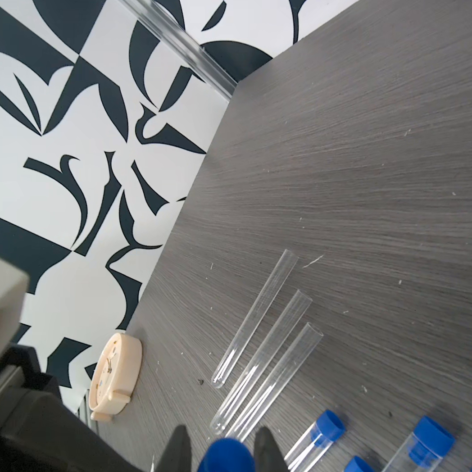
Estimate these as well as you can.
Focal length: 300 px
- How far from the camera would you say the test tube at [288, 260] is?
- 312 millimeters
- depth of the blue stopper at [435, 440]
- 148 millimeters
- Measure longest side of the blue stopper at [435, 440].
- 22 millimeters
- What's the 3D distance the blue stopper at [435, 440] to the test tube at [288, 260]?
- 190 millimeters
